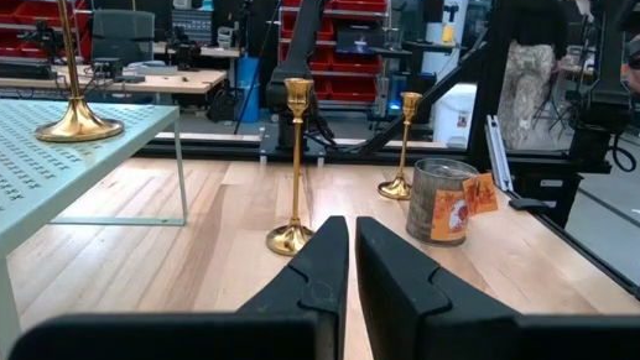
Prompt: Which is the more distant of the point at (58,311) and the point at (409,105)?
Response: That would be the point at (409,105).

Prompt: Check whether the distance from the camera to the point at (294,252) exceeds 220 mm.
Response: yes

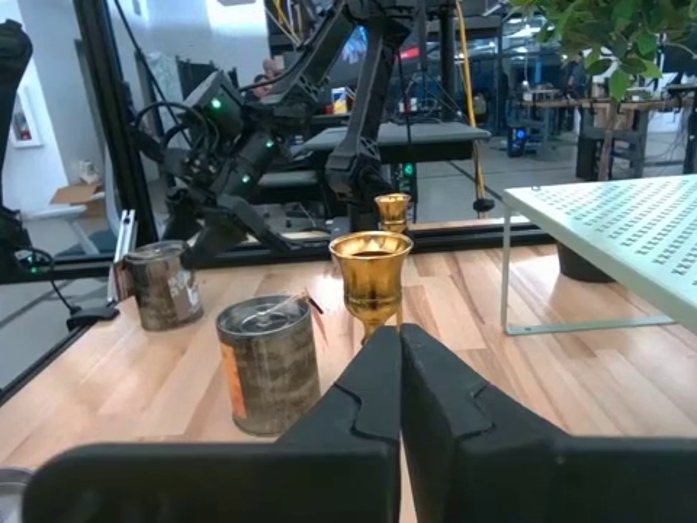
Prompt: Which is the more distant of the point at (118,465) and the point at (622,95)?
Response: That would be the point at (622,95).

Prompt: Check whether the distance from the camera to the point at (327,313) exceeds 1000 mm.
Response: no

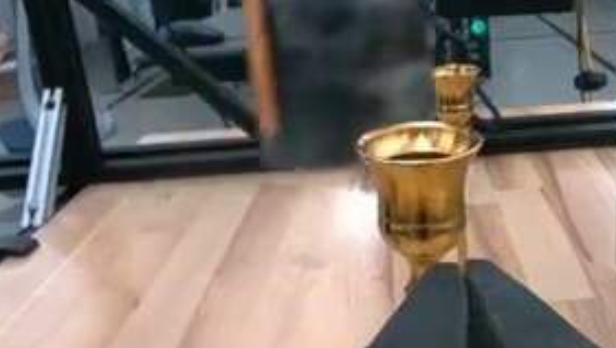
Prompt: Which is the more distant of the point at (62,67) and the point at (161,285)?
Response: That would be the point at (62,67).

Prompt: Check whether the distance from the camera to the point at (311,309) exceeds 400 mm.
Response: yes

